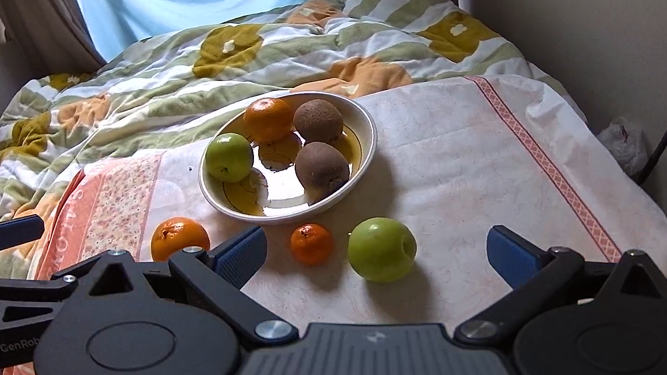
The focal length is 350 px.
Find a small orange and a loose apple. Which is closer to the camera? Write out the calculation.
Small orange: at (310, 242), depth ≈ 28.1 cm
Loose apple: at (382, 249), depth ≈ 25.3 cm
Depths: 25.3 < 28.1
Closer: loose apple
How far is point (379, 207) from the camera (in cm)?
33.6
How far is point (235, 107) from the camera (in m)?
0.800
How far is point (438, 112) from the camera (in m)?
0.436
